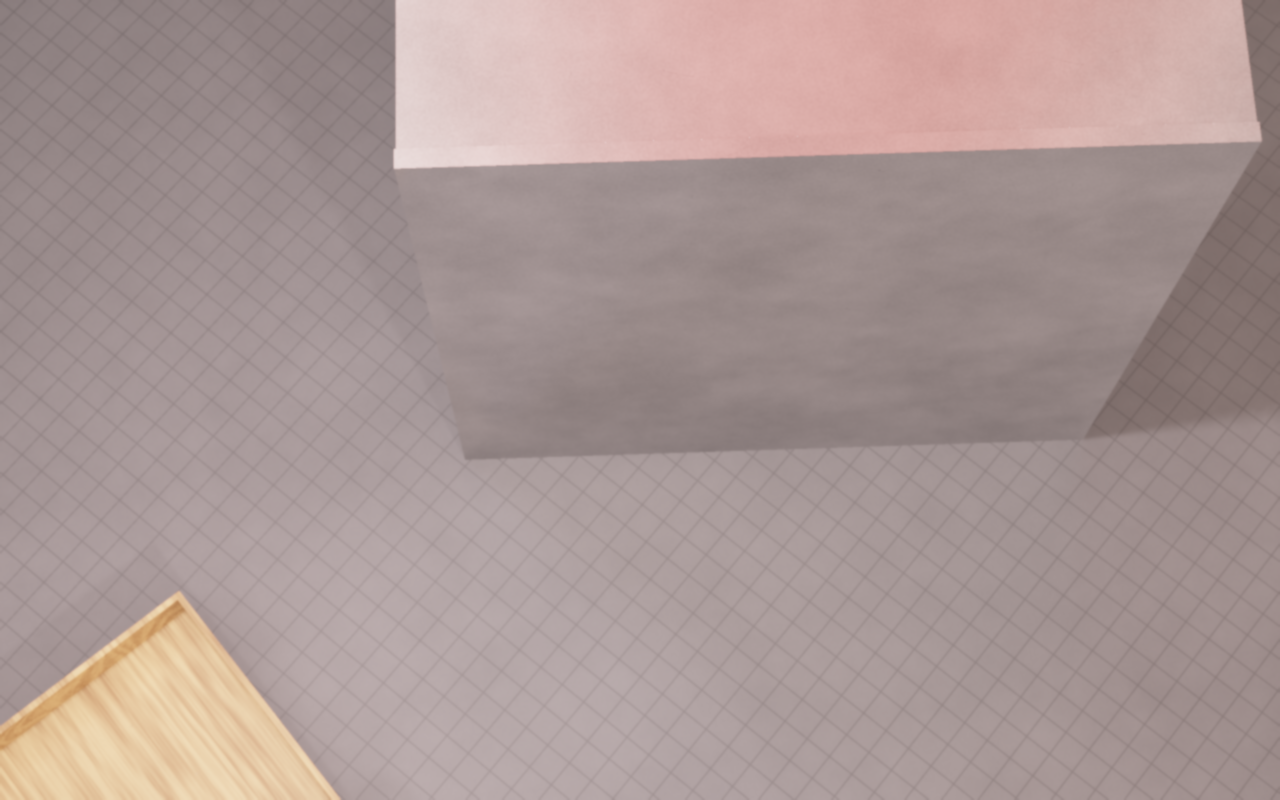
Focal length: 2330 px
<question>Give me the range from the camera to the spot at pixel [812, 149]. I need it in m.</question>
<answer>0.679 m</answer>
<question>Can you tell how far the spot at pixel [778, 295] is from the camera? I need it in m.</question>
<answer>0.785 m</answer>
<question>Determine the distance from the spot at pixel [898, 410] to the spot at pixel [1136, 165]. I need it in m.</question>
<answer>0.233 m</answer>
